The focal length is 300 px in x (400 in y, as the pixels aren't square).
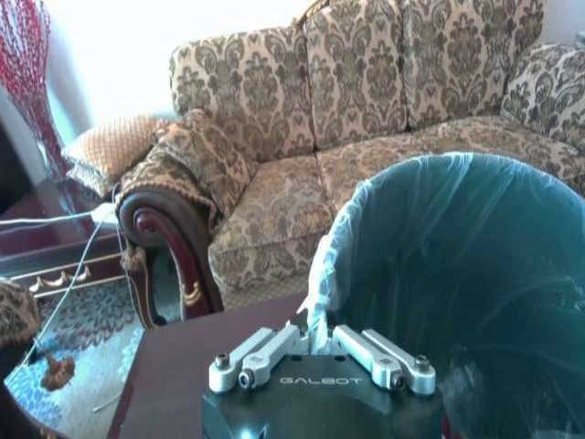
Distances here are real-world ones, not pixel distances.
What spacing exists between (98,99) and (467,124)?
7.118 ft

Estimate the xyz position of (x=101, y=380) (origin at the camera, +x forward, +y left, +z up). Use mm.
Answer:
(1397, 922, -553)

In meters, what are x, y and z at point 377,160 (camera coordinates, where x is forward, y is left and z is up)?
(1.444, -0.397, 0.231)

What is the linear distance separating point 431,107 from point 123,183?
1571mm

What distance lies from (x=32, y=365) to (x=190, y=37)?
1.556m

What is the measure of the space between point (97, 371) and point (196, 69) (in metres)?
1.231

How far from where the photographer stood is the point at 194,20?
1.731m

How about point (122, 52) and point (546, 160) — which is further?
point (122, 52)

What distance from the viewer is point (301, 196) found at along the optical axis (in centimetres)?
134.8

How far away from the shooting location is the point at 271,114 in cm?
162.4

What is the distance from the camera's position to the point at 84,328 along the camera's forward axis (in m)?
1.620

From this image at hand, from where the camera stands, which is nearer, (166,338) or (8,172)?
(166,338)

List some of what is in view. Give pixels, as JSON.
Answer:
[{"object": "trash bin", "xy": [457, 264]}]

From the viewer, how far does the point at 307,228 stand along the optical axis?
1230mm

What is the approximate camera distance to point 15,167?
188.6cm

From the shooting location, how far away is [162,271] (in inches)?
54.23

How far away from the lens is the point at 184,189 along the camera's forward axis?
1.235 m
